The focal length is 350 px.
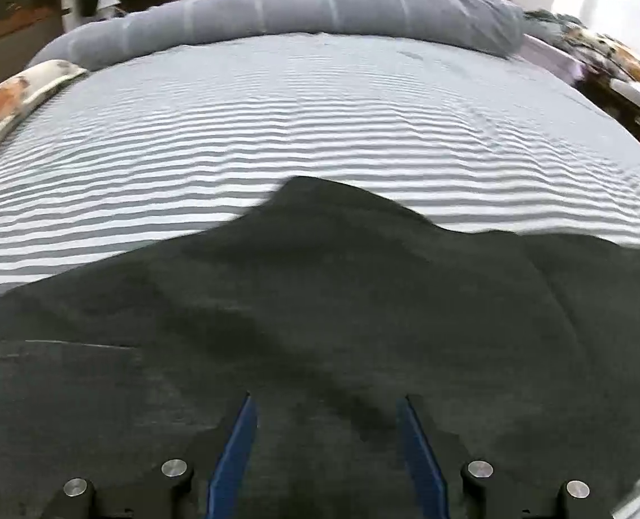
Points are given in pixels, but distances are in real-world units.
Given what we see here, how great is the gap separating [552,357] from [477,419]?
7.2 cm

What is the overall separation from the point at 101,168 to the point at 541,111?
0.696 meters

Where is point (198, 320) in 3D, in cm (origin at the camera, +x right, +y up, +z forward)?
(-6.8, -3.3, 18.4)

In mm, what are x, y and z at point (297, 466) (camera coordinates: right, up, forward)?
(-11, -92, 136)

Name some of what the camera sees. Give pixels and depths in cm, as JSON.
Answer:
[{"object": "long grey bolster", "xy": [301, 19], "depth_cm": 77.6}]

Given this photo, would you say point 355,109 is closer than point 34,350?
No

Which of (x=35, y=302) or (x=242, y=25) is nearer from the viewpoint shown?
(x=35, y=302)

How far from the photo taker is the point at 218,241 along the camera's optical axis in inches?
8.66

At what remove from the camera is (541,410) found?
0.153 metres

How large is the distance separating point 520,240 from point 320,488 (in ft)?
0.760

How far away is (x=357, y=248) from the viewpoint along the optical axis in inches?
8.75

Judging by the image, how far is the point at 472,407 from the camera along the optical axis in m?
0.156

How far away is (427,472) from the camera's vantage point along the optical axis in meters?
0.070

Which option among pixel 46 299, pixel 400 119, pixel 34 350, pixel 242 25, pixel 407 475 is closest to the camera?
pixel 407 475

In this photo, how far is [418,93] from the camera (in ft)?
1.515

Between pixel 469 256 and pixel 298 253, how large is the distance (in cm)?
11.8

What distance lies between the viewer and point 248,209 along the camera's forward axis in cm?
25.9

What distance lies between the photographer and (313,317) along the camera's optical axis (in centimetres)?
18.9
